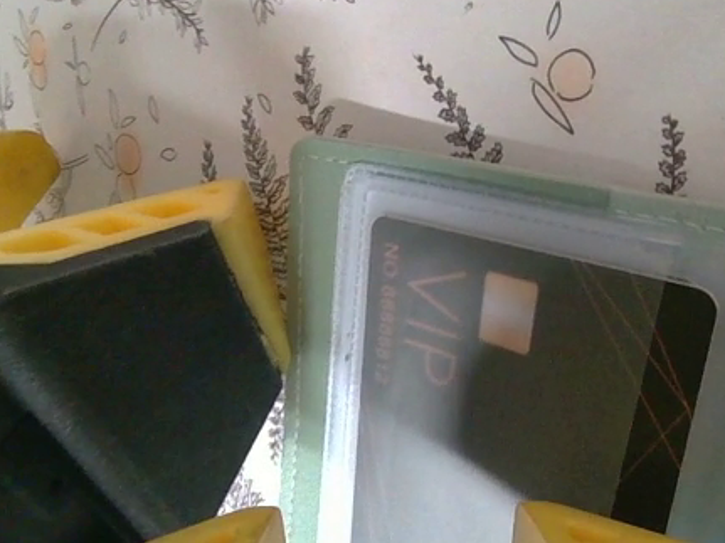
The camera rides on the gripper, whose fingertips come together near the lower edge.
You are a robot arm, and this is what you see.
Getting the fingertips onto the floral-printed table covering requires moving 4.0 cm to the right, 6.5 cm up and 1.8 cm forward.
